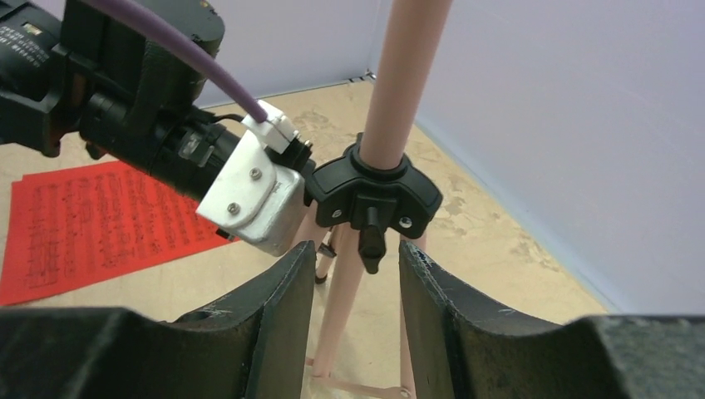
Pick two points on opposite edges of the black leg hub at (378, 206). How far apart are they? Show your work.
Real size ≈ 5.1 cm
Edge pixels: (332, 160), (410, 238)
Size in pixels = √((410 - 332)² + (238 - 160)²) = 110 px
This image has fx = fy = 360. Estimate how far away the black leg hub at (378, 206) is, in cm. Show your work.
Distance from the camera = focal length · real size / size in pixels = 360 · 5.1 / 110 = 16.7 cm
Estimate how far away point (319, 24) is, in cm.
75.5
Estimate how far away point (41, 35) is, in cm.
20.7
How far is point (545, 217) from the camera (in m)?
0.60
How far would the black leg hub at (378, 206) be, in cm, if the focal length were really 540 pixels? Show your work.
Distance from the camera = focal length · real size / size in pixels = 540 · 5.1 / 110 = 25.0 cm
